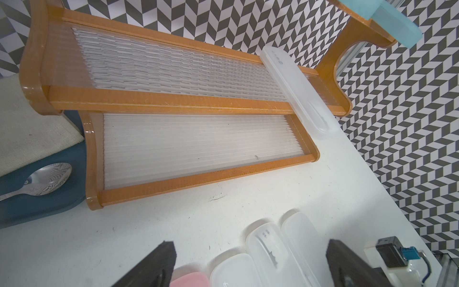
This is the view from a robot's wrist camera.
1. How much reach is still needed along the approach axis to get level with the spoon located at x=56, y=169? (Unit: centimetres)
Roughly 12.8 cm
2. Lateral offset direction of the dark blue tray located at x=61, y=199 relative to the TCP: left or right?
Left
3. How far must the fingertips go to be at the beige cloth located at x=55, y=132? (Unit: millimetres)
Roughly 331 mm
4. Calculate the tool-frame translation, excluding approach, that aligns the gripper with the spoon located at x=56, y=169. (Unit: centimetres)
Left 25.9 cm and down 3.2 cm
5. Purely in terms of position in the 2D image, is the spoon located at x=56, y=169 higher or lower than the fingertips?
Higher
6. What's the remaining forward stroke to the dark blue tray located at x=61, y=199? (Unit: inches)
Roughly 4.3 in
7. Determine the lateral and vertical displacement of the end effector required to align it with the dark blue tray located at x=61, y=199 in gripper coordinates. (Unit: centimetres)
Left 25.2 cm and down 6.7 cm
